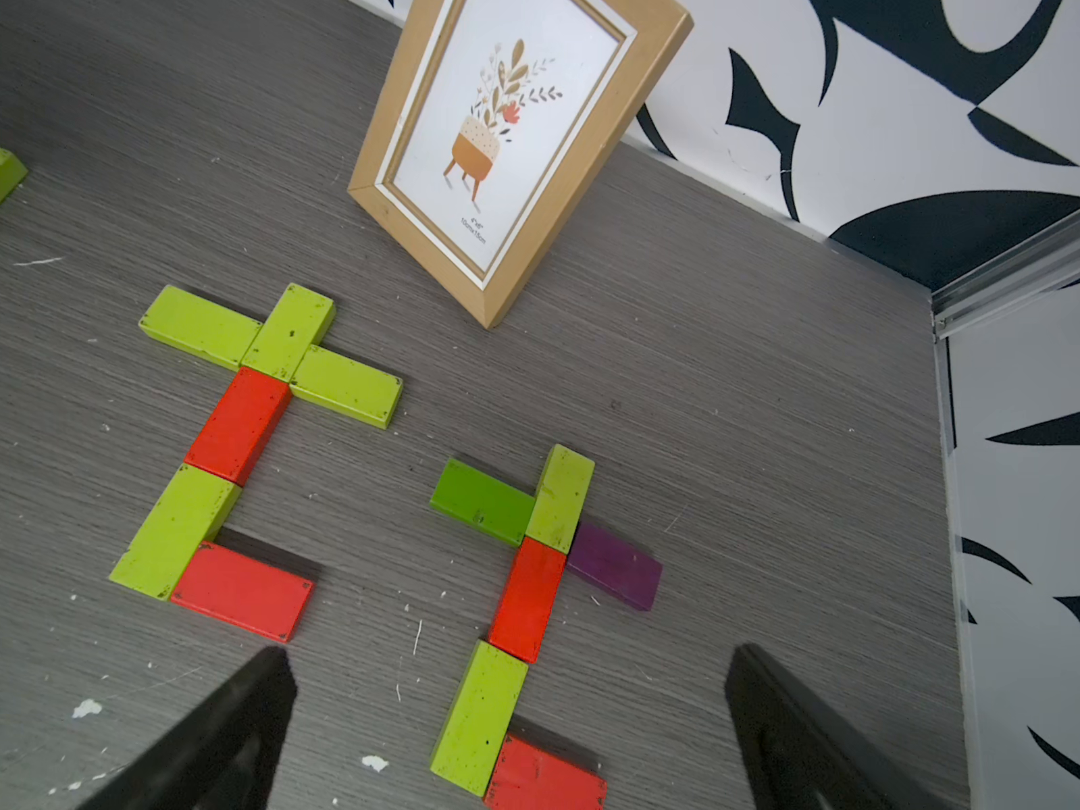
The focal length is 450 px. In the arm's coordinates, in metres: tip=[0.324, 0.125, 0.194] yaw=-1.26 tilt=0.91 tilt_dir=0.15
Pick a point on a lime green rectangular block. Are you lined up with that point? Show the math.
Lime green rectangular block: pixel (472, 735)
Going straight down, the gripper lands at: (458, 643)
Error right in the image ≈ 0.009 m
Error up in the image ≈ -0.038 m
Image right, in the arm's axes = (cos(yaw), sin(yaw)) = (cos(-1.26), sin(-1.26)) = (0.306, -0.952)
Image up, in the arm's axes = (-sin(yaw), cos(yaw)) = (0.952, 0.306)
Move = error right × image right + error up × image up = 0.009 × (0.306, -0.952) + (-0.038) × (0.952, 0.306) = (-0.033, -0.020) m
Target = tip + move = (0.324, 0.125) + (-0.033, -0.020) = (0.291, 0.105) m
Distance to move = √((-0.033)² + (-0.020)²) = 0.039 m
Lined up (within 0.02 m)? 0.039 ≥ 0.02, so no
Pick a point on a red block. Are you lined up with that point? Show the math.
Red block: pixel (234, 588)
Going straight down, the gripper lands at: (458, 643)
Error right in the image ≈ -0.116 m
Error up in the image ≈ 0.024 m
Image right, in the arm's axes = (cos(yaw), sin(yaw)) = (cos(-1.26), sin(-1.26)) = (0.306, -0.952)
Image up, in the arm's axes = (-sin(yaw), cos(yaw)) = (0.952, 0.306)
Move = error right × image right + error up × image up = -0.116 × (0.306, -0.952) + 0.024 × (0.952, 0.306) = (-0.013, 0.118) m
Target = tip + move = (0.324, 0.125) + (-0.013, 0.118) = (0.311, 0.243) m
Distance to move = √((-0.013)² + 0.118²) = 0.119 m
Lined up (within 0.02 m)? 0.119 ≥ 0.02, so no
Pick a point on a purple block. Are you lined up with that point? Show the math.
Purple block: pixel (607, 561)
Going straight down, the gripper lands at: (458, 643)
Error right in the image ≈ 0.087 m
Error up in the image ≈ 0.043 m
Image right, in the arm's axes = (cos(yaw), sin(yaw)) = (cos(-1.26), sin(-1.26)) = (0.306, -0.952)
Image up, in the arm's axes = (-sin(yaw), cos(yaw)) = (0.952, 0.306)
Move = error right × image right + error up × image up = 0.087 × (0.306, -0.952) + 0.043 × (0.952, 0.306) = (0.068, -0.070) m
Target = tip + move = (0.324, 0.125) + (0.068, -0.070) = (0.392, 0.055) m
Distance to move = √(0.068² + (-0.070)²) = 0.098 m
Lined up (within 0.02 m)? 0.098 ≥ 0.02, so no
